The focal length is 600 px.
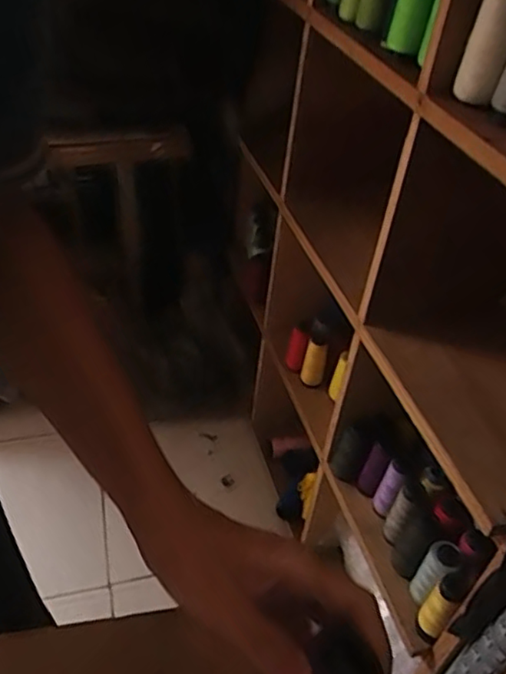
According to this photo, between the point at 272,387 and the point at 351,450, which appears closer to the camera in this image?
the point at 351,450

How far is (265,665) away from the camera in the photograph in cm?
27.4

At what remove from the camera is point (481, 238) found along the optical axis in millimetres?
773

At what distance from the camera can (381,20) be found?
2.348 ft

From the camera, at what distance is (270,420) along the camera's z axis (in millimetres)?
1398

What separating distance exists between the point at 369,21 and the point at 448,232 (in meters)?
0.293

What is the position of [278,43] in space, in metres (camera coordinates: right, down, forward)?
(0.046, -0.535, 1.068)

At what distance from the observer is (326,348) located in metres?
1.113

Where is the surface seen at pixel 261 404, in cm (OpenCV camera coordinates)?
(2.0, 15.9, 142.3)

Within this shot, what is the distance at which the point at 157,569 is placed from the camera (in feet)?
1.081

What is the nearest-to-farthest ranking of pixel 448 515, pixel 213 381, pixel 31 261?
pixel 31 261 → pixel 448 515 → pixel 213 381

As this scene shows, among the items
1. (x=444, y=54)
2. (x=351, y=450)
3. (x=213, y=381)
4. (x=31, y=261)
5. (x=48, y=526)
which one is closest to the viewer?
(x=31, y=261)

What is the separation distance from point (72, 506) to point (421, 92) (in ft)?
3.613

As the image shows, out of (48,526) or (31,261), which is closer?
(31,261)

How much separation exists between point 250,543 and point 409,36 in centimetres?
58.0

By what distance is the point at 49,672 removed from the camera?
1.290 ft

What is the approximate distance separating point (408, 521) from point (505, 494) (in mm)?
258

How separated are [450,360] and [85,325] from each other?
563mm

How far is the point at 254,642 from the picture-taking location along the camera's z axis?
0.282 meters

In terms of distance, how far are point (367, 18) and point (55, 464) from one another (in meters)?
1.112

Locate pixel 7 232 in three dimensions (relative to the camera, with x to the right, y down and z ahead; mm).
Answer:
(-153, -65, 372)

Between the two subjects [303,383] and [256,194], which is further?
[256,194]

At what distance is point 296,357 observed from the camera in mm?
1146
